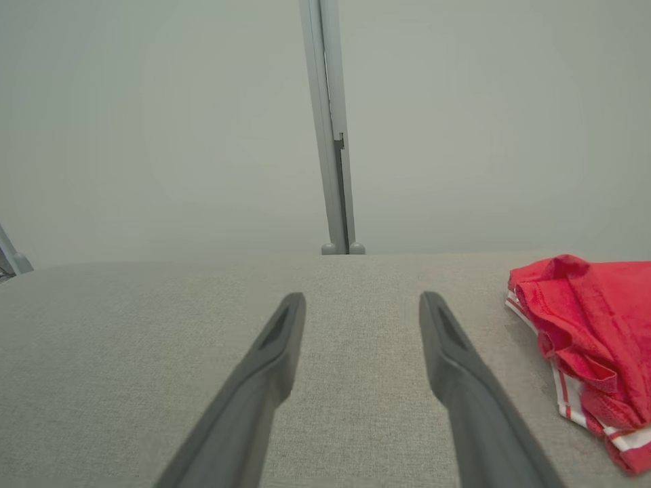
Of point 601,232 and point 91,380, which sits deeper in the scene? Format: JSON -> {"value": "point 601,232"}
Checking: how far is point 83,68 from my camera right now? Use millimeters. Format: JSON -> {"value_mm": 792}
which is deeper point 483,53 or point 245,93
Format: JSON -> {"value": "point 245,93"}
Estimate, in the real 3D scene, the distance from point 483,53 to point 245,93. Use millimeters. Format: JSON -> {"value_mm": 486}
Find the depth of point 323,99. Use millimeters. Format: JSON -> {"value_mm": 729}
